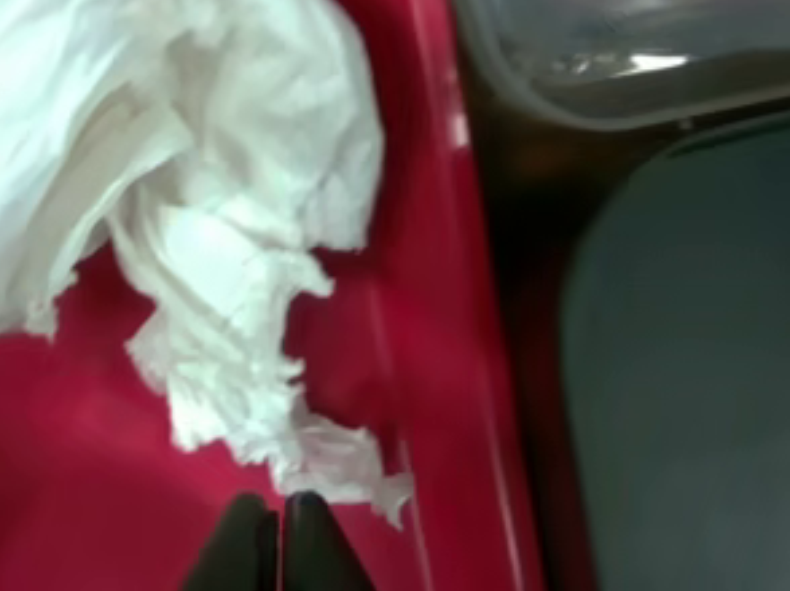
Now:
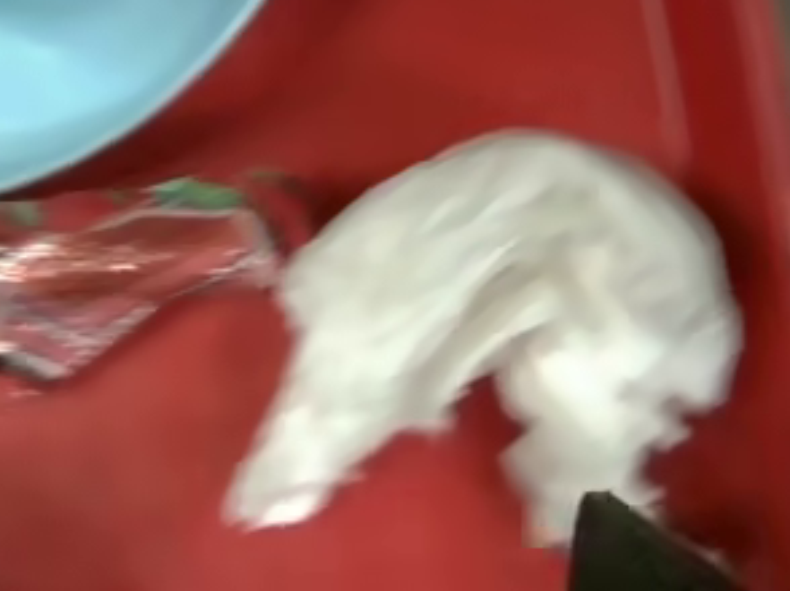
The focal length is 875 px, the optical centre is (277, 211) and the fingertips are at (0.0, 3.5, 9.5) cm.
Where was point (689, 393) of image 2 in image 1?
[336, 236]
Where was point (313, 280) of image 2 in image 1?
out of view
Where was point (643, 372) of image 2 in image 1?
[287, 214]
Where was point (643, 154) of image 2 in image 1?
out of view
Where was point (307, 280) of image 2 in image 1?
out of view
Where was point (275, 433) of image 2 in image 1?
out of view
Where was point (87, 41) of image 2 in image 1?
out of view
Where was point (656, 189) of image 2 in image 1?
out of view
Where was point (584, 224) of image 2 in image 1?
[212, 12]
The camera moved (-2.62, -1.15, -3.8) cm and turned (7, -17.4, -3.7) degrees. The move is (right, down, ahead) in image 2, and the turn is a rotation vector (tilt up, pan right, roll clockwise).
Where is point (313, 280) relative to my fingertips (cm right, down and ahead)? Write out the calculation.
Match in image 1: out of view, so can't triangulate
Depth by eye ≈ 15.4 cm
Right of the camera = (x - centre x) * depth / focal length = (313 - 277) * 15.4 / 875 = 0.6 cm
Down from the camera = (y - centre y) * depth / focal length = (280 - 211) * 15.4 / 875 = 1.2 cm
From the fingertips = (right, down, depth) - fingertips = (0.6, 1.2, 15.4) - (0.0, 3.5, 9.5) = (0.6, -2.3, 5.9) cm
Between the fingers? no
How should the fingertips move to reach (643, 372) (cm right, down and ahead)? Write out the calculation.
Match in image 1: (287, 214)
Lens distortion: small
Corrected for the turn = (287, 214) rotated by (-7, 17.4, 3.7) degrees = (560, 335)
Disparity in x = 560 - 643 = -83 px
Pixels from centre = 560 - 277 = 283 px
Depth = (focal length * move right - pixels from centre * move ahead) / disparity = (875 * (-2.62) - 283 * (-3.8)) / (-83) = (-2292.5 - (-1075.4)) / (-83) = -1217.1 / (-83) = 14.7 cm
Right of the camera = (x - centre x) * depth / focal length = (643 - 277) * 14.7 / 875 = 6.1 cm
Down from the camera = (y - centre y) * depth / focal length = (372 - 211) * 14.7 / 875 = 2.7 cm
From the fingertips = (right, down, depth) - fingertips = (6.1, 2.7, 14.7) - (0.0, 3.5, 9.5) = (6.1, -0.8, 5.2) cm
Between the fingers? no
